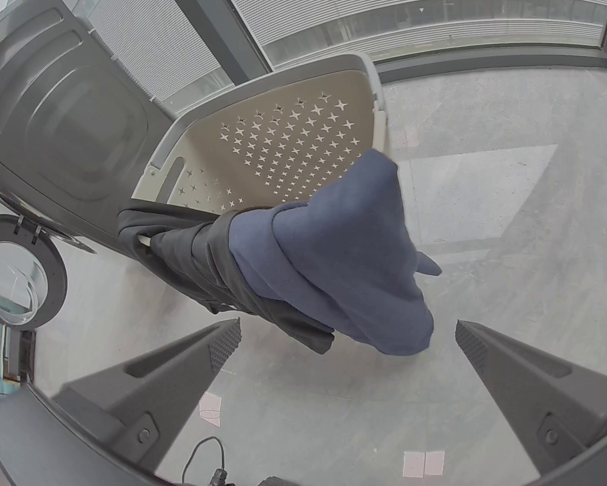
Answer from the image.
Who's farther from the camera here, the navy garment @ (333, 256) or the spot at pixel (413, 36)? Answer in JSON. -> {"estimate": "spot at pixel (413, 36)"}
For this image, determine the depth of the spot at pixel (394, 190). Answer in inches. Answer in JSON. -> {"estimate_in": 5.5}
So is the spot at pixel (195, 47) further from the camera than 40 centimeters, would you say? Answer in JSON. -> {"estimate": true}
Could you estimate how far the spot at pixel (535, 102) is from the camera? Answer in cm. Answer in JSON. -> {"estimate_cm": 38.9}
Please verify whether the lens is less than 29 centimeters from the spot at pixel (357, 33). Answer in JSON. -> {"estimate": false}
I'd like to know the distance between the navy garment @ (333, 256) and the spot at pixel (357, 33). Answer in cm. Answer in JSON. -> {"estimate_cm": 84.6}
